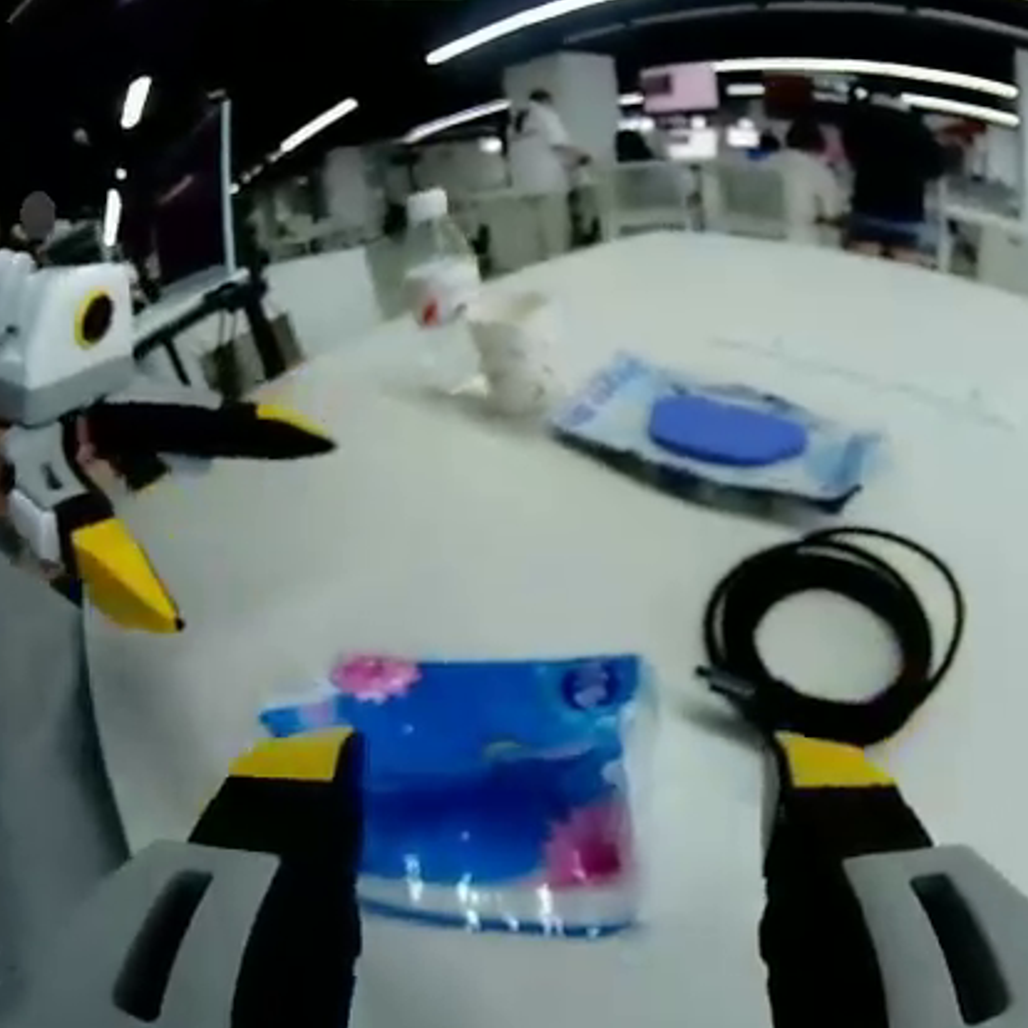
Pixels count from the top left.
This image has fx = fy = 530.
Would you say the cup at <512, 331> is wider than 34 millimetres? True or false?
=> True.
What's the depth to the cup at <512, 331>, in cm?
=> 34.5
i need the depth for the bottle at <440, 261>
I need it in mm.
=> 379
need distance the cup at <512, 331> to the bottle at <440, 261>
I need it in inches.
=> 4.0
